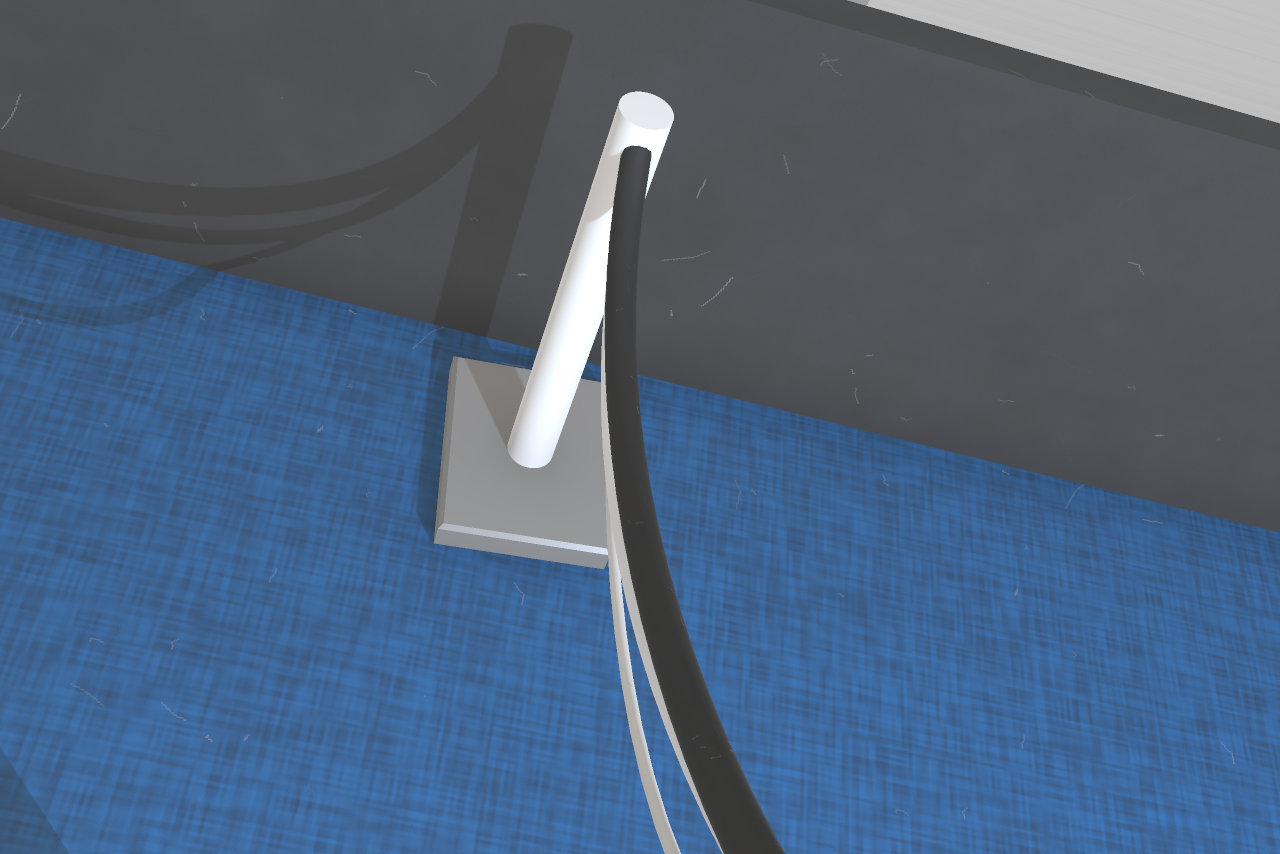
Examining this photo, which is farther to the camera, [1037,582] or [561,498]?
[1037,582]

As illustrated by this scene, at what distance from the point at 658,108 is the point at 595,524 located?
21.0cm

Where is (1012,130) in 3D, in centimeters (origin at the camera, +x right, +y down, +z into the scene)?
(15.8, -12.6, 71.6)

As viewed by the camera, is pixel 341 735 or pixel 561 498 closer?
pixel 341 735

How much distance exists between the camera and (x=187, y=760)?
2.138ft

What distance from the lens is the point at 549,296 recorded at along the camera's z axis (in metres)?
0.811

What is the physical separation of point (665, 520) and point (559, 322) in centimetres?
13.3

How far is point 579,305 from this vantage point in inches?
27.20

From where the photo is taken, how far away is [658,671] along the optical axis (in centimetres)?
43.9

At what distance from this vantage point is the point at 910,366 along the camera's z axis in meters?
0.827

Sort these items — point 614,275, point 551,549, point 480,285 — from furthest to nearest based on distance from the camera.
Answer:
point 480,285 > point 551,549 > point 614,275

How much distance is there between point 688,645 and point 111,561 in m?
0.342

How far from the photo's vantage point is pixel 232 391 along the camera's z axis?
77.2 centimetres

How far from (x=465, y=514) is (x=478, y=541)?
1.3 cm

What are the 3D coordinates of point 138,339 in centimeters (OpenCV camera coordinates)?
(-23.1, -4.0, 77.7)

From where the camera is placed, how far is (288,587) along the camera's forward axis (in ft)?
2.341

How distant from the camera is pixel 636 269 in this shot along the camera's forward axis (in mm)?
619

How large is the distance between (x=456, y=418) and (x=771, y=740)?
205mm

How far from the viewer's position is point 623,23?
2.271ft

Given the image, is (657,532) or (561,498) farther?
(561,498)

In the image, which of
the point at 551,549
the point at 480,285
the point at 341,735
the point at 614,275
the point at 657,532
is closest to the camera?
the point at 657,532

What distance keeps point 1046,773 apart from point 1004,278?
0.226m

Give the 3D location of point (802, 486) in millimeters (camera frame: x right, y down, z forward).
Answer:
(80, 29, 828)
